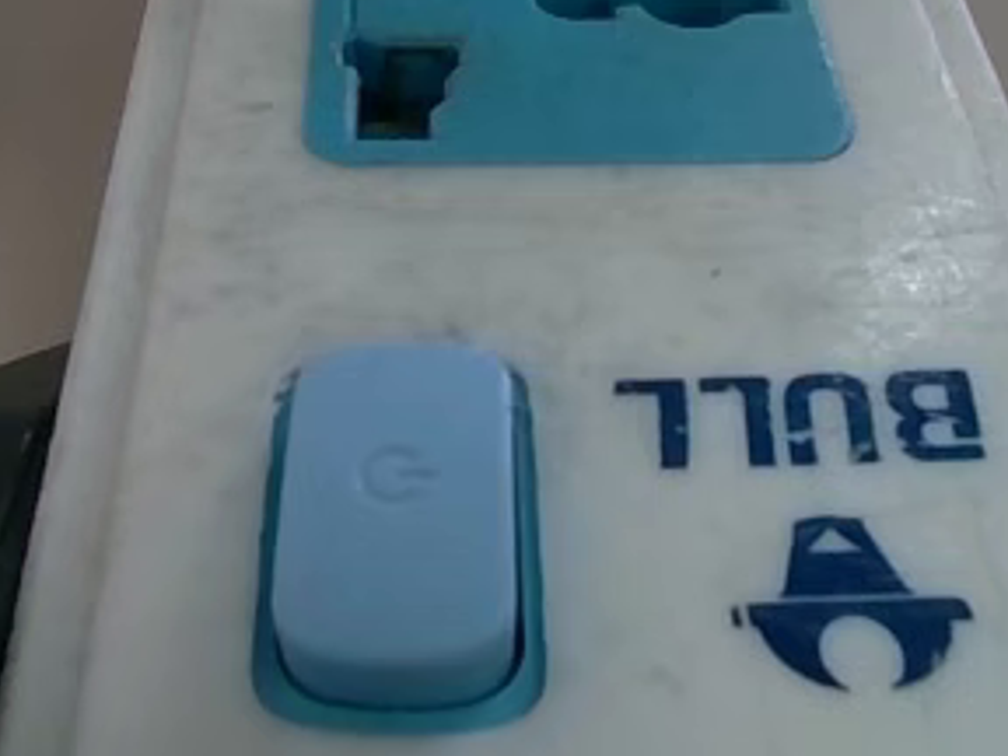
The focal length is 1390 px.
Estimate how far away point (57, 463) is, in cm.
7.1
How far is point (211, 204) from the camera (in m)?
0.08
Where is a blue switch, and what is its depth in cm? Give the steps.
Position in the image: (400, 554)
Edge pixels: (271, 533), (530, 533)
Size in the image = 530 - 271 = 259 px
Physical size: about 1.2 cm
Distance from the camera = focal length * physical size / size in the image = 1390 * 1.2 / 259 = 6.4 cm
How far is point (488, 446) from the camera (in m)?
0.07
